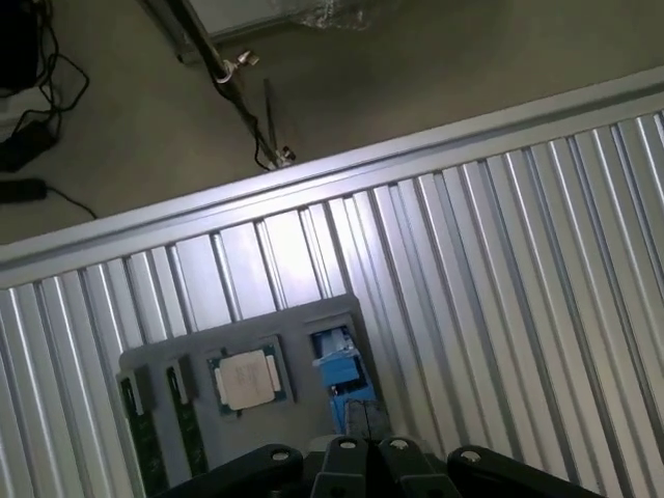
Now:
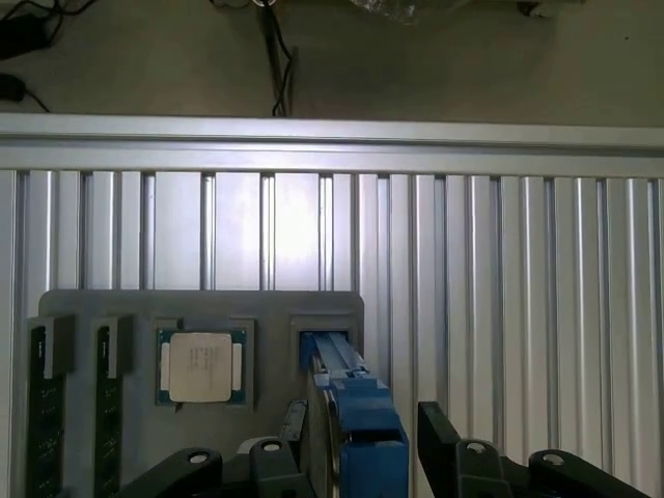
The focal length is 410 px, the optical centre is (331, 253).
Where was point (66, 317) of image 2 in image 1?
[142, 367]
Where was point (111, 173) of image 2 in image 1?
[143, 253]
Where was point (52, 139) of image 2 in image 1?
[95, 240]
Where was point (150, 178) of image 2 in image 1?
[173, 248]
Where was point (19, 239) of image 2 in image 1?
[92, 319]
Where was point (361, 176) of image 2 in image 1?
[330, 202]
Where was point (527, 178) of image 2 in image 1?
[464, 165]
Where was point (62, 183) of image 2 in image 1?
[111, 270]
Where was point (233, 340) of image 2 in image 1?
[266, 354]
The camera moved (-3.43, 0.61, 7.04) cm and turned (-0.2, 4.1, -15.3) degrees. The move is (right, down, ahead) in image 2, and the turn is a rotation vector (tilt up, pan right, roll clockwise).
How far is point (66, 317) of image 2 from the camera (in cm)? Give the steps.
Same point in image 1: (142, 367)
Lens distortion: small
With the camera's turn undone = (142, 367) rotated by (0.2, -4.1, 15.3) degrees = (81, 310)
Disparity in x = 81 - 66 = 15 px
Pixels from centre = 81 - 331 = -250 px
Depth = (focal length · move right - pixels from centre · move ahead) / disparity = (410 · (-3.43) - (-250) · 7.04) / 15 = (-1406.3 - (-1760)) / 15 = 353.7 / 15 = 23.6 cm
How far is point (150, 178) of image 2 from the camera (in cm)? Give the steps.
Same point in image 1: (173, 248)
Lens distortion: small
With the camera's turn undone = (173, 248) rotated by (0.2, -4.1, 15.3) degrees = (146, 200)
Disparity in y = 200 - 178 = 22 px
Pixels from centre = 200 - 253 = -53 px
Depth = (focal length · move down - pixels from centre · move ahead) / disparity = (410 · 0.61 - (-53) · 7.04) / 22 = (250.1 - (-373.12)) / 22 = 623.22 / 22 = 28.3 cm
